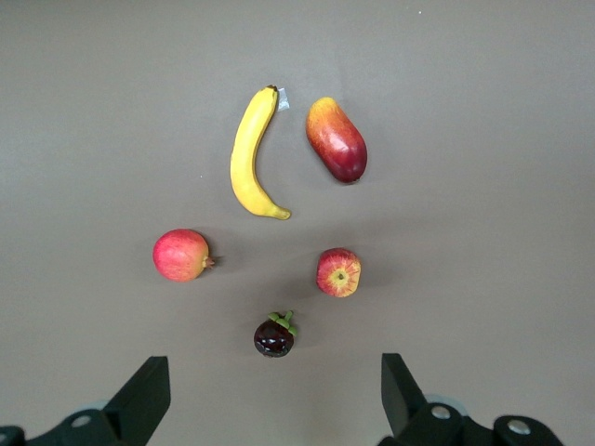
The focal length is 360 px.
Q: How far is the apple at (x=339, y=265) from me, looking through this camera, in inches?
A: 19.8 inches
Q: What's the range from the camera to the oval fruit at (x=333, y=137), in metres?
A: 0.475 metres
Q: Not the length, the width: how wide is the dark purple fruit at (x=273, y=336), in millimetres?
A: 64 millimetres
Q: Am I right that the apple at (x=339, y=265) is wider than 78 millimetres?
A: no
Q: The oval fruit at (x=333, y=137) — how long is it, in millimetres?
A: 114 millimetres
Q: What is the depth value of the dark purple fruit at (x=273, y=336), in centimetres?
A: 54.0 centimetres
